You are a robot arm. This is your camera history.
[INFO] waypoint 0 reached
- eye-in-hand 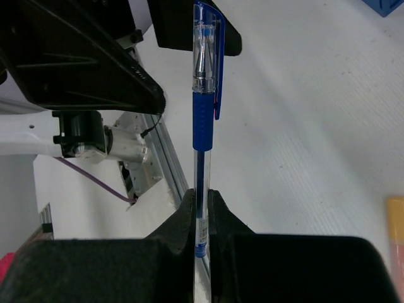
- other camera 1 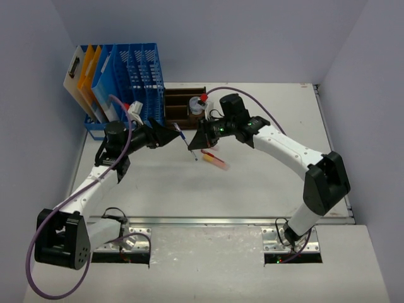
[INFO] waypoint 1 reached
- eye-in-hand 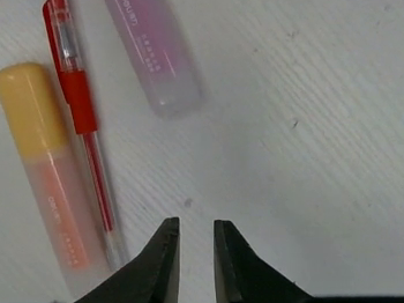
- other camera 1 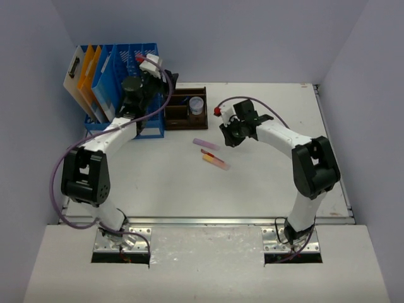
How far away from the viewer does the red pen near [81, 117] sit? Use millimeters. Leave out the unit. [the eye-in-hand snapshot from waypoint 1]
215
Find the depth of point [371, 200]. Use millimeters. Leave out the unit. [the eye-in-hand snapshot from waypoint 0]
269
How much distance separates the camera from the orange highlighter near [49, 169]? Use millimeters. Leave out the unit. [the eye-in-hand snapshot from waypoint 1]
213
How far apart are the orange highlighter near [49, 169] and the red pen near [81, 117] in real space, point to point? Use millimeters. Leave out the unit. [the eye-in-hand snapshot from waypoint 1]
28
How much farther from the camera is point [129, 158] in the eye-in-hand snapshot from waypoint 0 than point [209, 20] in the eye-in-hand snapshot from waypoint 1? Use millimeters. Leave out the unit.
287
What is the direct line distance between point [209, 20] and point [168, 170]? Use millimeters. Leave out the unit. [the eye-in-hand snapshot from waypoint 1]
74
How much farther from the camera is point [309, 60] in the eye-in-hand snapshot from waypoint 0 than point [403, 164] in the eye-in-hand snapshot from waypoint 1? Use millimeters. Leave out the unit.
115
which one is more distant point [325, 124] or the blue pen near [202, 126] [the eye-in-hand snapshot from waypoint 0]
point [325, 124]
